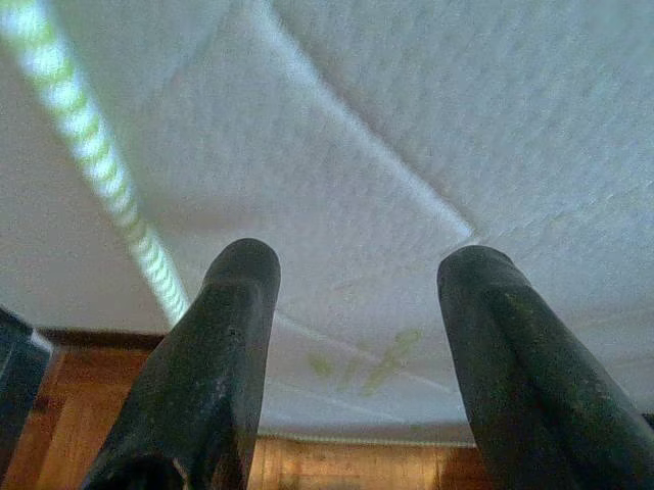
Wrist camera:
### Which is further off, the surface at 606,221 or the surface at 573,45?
the surface at 606,221

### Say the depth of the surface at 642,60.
3.4 inches

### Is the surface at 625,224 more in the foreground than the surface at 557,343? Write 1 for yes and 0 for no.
0

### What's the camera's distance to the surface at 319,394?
14.2 inches

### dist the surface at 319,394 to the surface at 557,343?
12.7 inches

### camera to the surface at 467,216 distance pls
5.3 inches

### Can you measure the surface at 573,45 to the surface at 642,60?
0.6 inches

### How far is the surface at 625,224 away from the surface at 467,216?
2.1 inches

